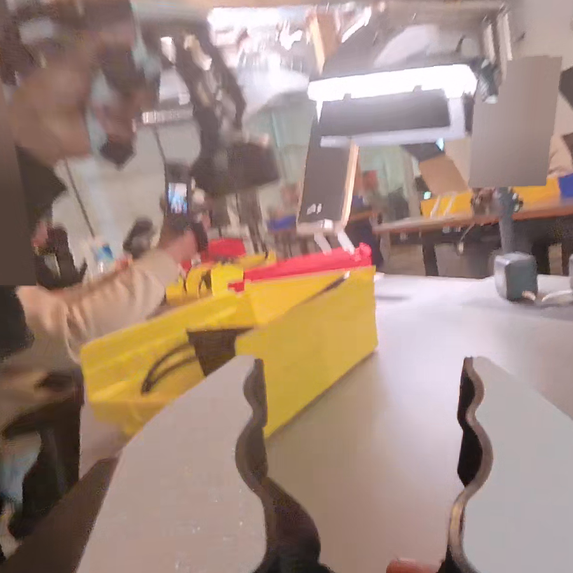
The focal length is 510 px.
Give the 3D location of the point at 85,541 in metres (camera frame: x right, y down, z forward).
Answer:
(-0.029, 0.038, 0.075)

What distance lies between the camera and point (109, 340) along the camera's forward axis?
1.886 ft

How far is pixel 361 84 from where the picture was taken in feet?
3.11

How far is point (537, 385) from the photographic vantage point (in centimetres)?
43.1

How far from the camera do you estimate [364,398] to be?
19.88 inches

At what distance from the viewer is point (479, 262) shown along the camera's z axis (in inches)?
122.22

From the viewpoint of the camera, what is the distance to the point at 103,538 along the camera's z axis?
75mm

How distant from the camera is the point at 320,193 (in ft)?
4.65

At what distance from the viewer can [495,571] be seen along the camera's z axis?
0.201 ft

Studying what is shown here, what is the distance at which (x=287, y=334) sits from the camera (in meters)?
0.49
